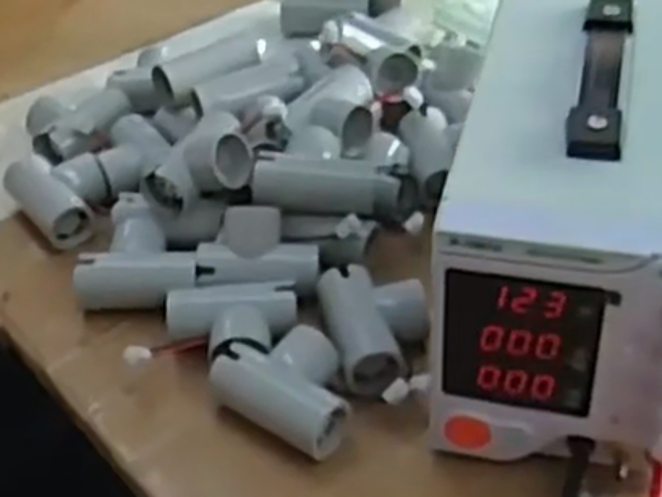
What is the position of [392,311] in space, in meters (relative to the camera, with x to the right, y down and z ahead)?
(0.034, 0.035, 0.616)

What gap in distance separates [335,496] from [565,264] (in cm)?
17.6

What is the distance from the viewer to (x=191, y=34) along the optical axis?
0.91 m

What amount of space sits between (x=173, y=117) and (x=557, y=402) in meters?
0.38

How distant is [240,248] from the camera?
0.66m

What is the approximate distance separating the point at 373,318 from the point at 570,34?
7.32 inches

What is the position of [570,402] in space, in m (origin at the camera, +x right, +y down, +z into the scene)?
(0.113, 0.072, 0.524)

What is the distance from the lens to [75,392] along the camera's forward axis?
63.0cm

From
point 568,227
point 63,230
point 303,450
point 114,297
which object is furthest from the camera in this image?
point 63,230

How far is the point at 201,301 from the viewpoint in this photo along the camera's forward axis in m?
0.62

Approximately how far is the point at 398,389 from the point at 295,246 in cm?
11.9

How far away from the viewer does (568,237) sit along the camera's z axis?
476 mm

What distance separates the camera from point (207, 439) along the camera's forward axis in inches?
23.35

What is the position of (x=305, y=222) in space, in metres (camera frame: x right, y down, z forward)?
(-0.016, -0.016, 0.665)

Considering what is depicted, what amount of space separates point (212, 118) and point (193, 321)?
0.515 feet

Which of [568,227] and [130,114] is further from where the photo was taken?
[130,114]

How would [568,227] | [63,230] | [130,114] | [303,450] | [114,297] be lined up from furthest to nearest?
[130,114] → [63,230] → [114,297] → [303,450] → [568,227]

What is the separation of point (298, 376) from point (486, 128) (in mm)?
169

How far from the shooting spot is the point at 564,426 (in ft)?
1.75

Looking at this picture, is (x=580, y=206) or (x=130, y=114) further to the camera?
(x=130, y=114)

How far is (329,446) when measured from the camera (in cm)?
57.7

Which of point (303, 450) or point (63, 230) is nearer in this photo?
point (303, 450)

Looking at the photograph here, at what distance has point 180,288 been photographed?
630 mm
